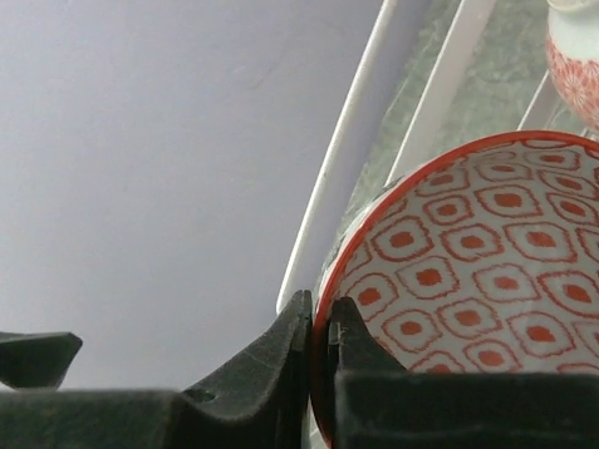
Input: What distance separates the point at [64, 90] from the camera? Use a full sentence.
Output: The estimated depth of the point at [64, 90] from the camera is 56.2cm.
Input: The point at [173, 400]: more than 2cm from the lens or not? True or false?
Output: True.
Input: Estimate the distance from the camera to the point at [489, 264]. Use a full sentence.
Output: Looking through the camera, the point at [489, 264] is about 16.4cm away.
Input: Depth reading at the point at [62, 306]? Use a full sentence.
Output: Along the camera's viewing axis, the point at [62, 306] is 68.0cm out.
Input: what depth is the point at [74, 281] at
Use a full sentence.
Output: Seen from the camera, the point at [74, 281] lies at a depth of 66.5cm.
